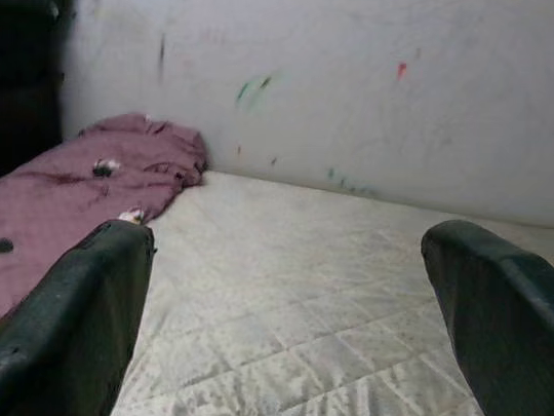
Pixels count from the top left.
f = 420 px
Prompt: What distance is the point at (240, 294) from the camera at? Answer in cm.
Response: 77.1

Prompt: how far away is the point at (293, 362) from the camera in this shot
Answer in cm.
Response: 63.3

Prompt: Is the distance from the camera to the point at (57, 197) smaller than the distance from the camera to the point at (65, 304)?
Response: no

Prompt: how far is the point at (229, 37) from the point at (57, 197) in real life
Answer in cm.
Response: 65.2

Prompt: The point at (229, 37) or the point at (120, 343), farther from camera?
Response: point at (229, 37)

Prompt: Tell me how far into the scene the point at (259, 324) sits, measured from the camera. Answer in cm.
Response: 70.2

